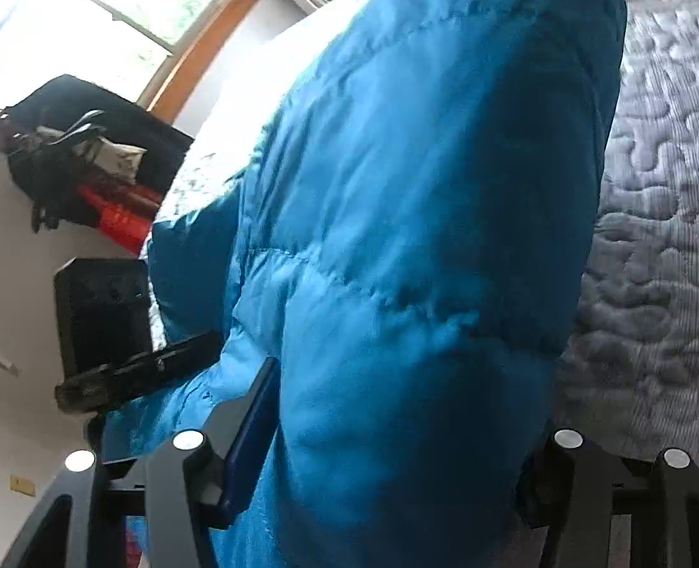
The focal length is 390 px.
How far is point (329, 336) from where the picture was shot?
84 millimetres

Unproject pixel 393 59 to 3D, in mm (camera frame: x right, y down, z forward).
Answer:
(10, -56, 86)

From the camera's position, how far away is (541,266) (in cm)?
7.1

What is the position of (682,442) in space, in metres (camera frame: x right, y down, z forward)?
(0.128, 0.066, 0.101)

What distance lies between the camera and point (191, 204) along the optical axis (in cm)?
64.6

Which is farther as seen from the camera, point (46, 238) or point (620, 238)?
point (46, 238)

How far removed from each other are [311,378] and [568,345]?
0.13 m

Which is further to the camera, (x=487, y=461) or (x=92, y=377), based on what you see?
(x=92, y=377)

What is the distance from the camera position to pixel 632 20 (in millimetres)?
170

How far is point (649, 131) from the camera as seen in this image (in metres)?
0.15

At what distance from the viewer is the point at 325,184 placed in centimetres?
9.6

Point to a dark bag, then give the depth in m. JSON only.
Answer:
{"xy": [78, 153], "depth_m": 1.064}

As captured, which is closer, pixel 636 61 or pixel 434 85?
pixel 434 85

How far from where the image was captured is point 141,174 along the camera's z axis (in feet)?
4.34

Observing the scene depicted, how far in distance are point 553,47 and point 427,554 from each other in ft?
0.38

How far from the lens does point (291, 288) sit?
0.10m

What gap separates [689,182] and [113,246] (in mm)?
1646

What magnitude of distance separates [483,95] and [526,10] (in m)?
0.03
